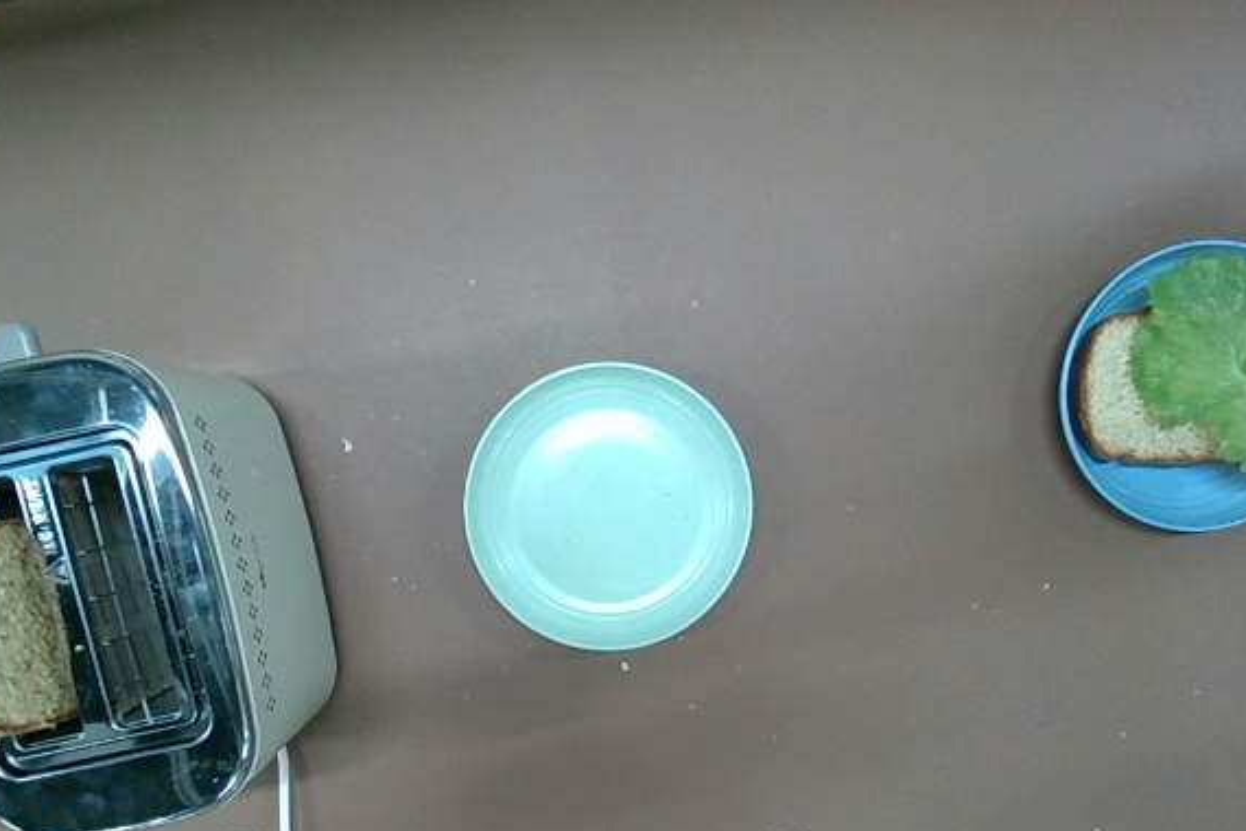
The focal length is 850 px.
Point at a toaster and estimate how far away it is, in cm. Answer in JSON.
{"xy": [151, 480], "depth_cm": 42.1}
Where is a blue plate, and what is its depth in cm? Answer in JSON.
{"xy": [1214, 497], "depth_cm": 59.7}
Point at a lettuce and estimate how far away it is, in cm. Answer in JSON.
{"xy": [1201, 340], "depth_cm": 55.7}
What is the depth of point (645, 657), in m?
0.618
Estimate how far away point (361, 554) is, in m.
0.609
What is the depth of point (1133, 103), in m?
0.585
